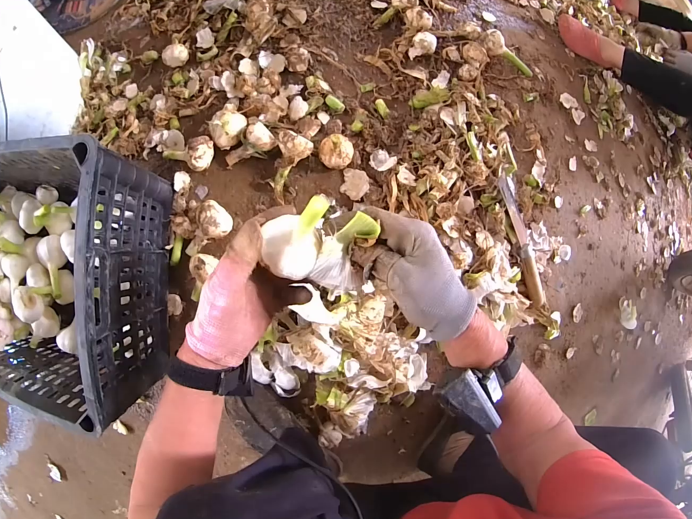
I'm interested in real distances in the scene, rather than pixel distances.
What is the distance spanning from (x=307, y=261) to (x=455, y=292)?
0.409ft

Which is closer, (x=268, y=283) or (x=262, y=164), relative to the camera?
(x=268, y=283)

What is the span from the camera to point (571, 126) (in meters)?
0.562

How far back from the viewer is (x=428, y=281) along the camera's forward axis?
24.6 centimetres

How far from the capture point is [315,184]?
469 mm

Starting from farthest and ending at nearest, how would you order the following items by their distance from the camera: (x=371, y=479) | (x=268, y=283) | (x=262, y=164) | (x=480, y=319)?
(x=371, y=479), (x=262, y=164), (x=268, y=283), (x=480, y=319)

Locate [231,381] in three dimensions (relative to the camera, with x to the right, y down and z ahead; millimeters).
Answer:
(-105, 114, 272)

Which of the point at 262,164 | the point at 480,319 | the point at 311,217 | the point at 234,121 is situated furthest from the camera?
the point at 262,164

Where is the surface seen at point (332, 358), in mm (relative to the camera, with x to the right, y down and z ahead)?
(-18, 130, 413)

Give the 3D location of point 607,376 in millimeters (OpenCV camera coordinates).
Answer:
(688, 324, 607)

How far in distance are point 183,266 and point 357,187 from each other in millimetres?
286

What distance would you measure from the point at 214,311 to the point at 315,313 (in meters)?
0.171

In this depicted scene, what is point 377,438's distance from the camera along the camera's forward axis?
50.0 centimetres

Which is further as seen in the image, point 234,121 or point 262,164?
point 262,164

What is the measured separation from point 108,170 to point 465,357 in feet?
1.272

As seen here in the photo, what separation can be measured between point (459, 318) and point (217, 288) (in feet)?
0.630

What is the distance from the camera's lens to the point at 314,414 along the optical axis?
46.4cm

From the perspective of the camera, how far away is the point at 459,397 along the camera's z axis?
23.9 cm

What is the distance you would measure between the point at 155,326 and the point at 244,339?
238 millimetres

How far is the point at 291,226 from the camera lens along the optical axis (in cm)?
25.7

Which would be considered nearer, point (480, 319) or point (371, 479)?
point (480, 319)

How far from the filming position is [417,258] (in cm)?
25.5

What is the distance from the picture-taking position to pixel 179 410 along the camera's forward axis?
0.752 feet
